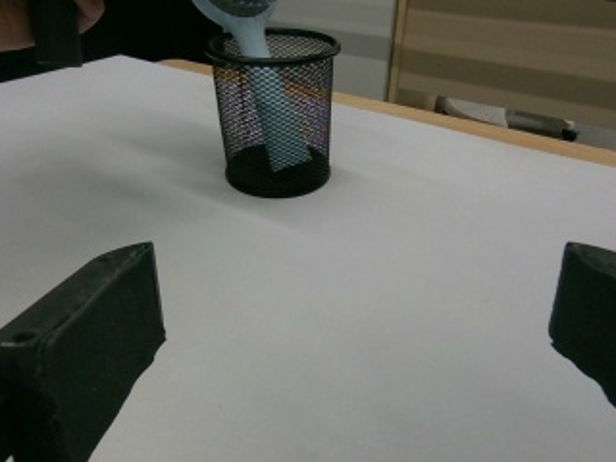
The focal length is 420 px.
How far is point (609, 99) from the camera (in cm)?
119.6
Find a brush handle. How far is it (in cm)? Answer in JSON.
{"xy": [282, 124], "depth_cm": 27.4}
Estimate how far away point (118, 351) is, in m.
0.074
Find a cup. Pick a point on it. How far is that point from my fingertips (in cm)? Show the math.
Where the fingertips would meet: at (350, 255), depth: about 11.2 cm
Cup: at (241, 106), depth: about 26.9 cm
Forward = object depth - fingertip depth = 26.9 - 11.2 = 15.7 cm
Right of the fingertips: about -5.7 cm
Down from the fingertips: about -8.6 cm
Straight-line distance = sqrt(forward^2 + right^2 + down^2) = sqrt(15.7^2 + (-5.7)^2 + (-8.6)^2) = 18.8 cm
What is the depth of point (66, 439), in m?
0.061
